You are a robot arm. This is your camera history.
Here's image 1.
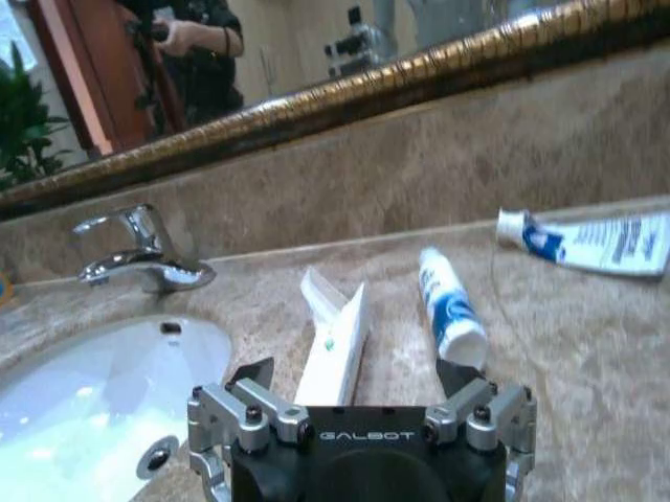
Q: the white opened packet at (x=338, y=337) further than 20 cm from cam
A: Yes.
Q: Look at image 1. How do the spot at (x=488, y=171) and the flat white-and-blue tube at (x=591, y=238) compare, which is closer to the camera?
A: The flat white-and-blue tube at (x=591, y=238).
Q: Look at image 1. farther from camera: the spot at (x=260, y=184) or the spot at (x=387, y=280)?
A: The spot at (x=260, y=184).
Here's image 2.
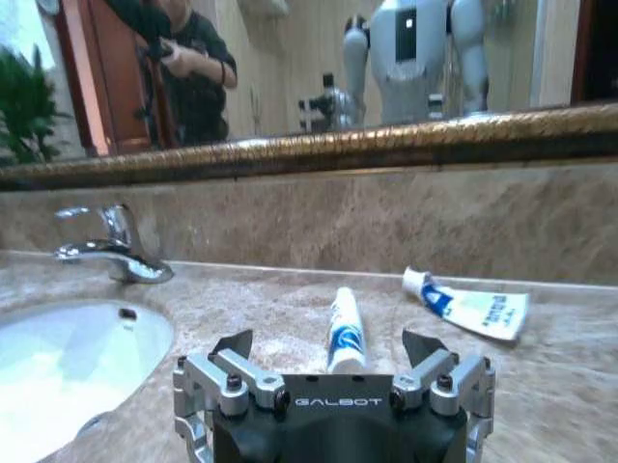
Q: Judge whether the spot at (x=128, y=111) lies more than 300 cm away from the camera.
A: No.
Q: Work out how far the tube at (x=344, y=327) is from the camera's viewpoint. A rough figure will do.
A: 33 cm.
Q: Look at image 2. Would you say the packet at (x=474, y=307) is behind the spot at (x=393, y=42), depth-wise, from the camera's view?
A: No.
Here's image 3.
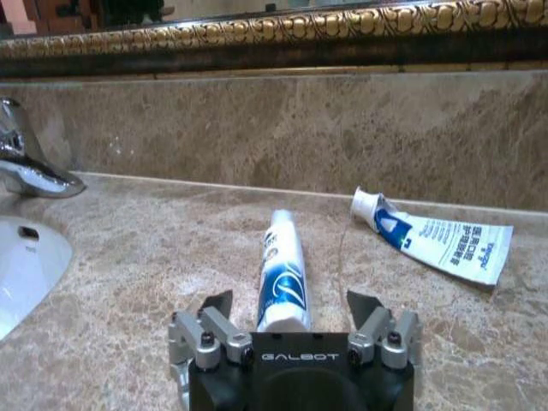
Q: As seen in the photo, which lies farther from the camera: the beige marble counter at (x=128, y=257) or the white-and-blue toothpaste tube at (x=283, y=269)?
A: The beige marble counter.
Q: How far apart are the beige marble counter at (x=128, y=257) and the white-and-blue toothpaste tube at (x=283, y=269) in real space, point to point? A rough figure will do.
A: 20 cm.
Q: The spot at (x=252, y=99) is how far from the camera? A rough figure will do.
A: 39 cm.
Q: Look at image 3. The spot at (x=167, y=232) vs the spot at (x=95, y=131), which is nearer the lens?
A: The spot at (x=167, y=232).
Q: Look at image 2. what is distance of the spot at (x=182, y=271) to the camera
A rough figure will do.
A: 63 cm.
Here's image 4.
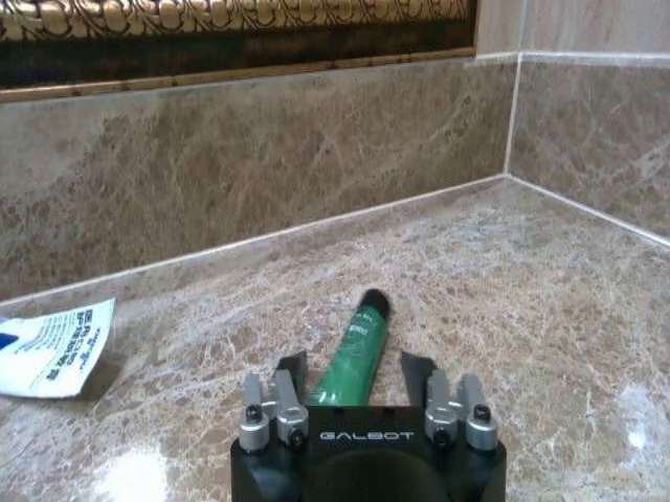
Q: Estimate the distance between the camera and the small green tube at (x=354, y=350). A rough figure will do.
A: 22 cm.
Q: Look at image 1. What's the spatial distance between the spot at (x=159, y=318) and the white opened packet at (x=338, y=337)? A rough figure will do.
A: 36 cm.
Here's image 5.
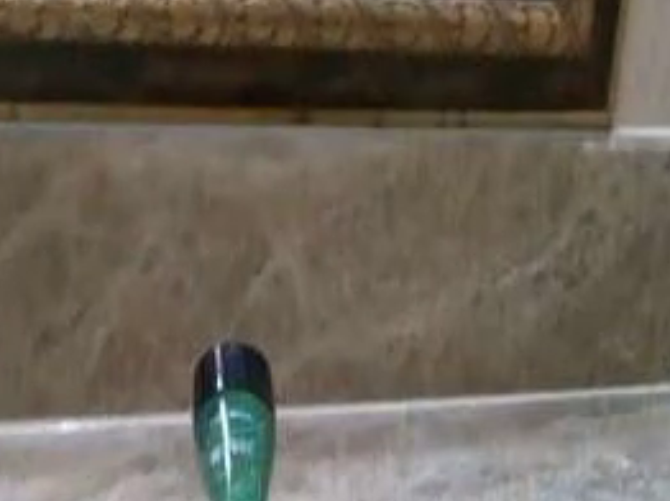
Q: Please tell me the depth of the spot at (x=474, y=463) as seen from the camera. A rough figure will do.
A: 45 cm.
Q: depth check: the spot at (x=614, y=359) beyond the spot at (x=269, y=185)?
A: Yes.
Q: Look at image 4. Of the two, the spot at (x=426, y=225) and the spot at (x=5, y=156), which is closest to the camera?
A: The spot at (x=5, y=156).
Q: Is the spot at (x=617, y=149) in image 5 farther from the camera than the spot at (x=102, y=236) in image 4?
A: Yes.
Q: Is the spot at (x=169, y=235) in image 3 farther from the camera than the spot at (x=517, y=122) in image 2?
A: No.
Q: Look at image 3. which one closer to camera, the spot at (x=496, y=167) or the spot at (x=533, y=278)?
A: The spot at (x=533, y=278).
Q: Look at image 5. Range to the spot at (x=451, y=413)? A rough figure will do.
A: 50 cm.
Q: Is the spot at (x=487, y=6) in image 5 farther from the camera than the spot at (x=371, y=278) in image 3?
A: Yes.
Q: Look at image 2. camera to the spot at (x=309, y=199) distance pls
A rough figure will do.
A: 53 cm.
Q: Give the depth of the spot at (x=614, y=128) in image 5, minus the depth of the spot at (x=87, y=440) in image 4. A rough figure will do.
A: 34 cm.
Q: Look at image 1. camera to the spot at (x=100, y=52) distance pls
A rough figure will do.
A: 192 cm.
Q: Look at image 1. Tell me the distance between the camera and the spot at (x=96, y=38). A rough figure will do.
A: 190 cm.
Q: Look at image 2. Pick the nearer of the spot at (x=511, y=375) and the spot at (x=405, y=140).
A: The spot at (x=511, y=375).
